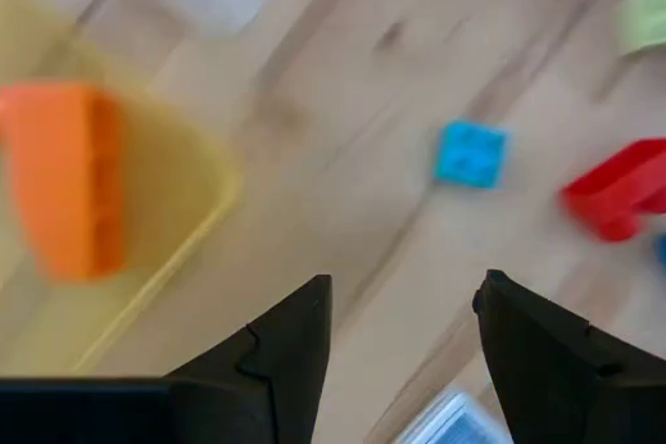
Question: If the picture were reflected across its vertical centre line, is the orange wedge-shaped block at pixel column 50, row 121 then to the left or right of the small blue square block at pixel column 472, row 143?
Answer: right

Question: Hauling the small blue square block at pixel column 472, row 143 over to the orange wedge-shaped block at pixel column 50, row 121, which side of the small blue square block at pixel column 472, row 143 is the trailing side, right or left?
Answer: right

